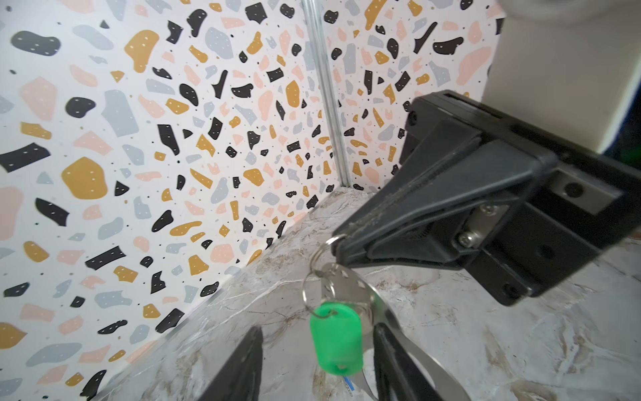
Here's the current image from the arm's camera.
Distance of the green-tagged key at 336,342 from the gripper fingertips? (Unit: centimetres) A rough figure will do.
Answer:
around 1 centimetre
